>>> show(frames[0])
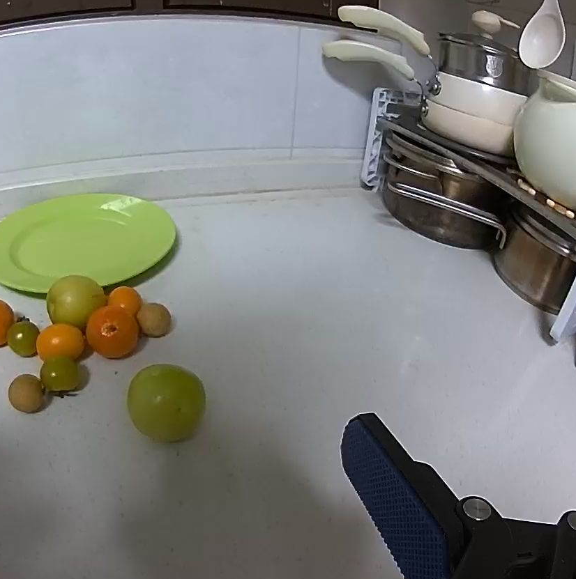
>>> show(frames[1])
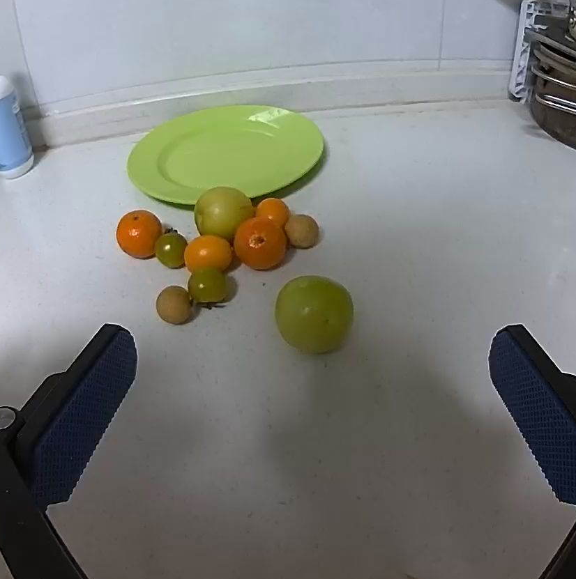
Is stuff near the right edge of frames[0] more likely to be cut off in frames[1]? yes
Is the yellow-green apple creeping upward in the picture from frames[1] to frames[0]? no
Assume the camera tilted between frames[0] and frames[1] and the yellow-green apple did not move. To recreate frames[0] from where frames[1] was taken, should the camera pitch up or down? up
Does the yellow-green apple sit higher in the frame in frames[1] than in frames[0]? yes
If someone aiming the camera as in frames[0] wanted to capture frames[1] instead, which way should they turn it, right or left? left
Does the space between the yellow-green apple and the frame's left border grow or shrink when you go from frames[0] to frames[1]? grow
